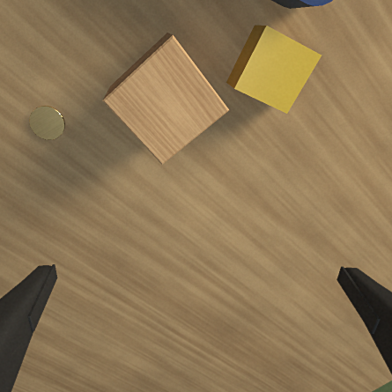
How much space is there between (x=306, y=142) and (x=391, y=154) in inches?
2.55

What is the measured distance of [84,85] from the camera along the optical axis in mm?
198

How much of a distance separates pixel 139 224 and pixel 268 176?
100 mm

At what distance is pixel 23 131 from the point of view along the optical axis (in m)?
0.205

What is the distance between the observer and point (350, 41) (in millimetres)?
209

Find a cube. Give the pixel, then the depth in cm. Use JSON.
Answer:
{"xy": [165, 100], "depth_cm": 16.5}

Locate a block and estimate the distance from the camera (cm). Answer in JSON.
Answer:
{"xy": [272, 68], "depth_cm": 18.8}

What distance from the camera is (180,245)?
26.2 centimetres

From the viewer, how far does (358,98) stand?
8.95 inches

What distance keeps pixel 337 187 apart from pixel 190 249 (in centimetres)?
11.9

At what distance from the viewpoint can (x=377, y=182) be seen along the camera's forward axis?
0.259 metres

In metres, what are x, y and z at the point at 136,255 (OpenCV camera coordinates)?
(-0.047, 0.047, 0.261)

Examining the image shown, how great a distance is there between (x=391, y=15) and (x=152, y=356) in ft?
1.057

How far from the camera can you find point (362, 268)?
29.8 cm

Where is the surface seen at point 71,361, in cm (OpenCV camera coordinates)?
(-11.9, 15.7, 30.8)

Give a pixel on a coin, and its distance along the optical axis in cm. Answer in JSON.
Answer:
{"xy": [46, 123], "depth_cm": 20.3}

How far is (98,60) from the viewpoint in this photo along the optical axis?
0.634 ft
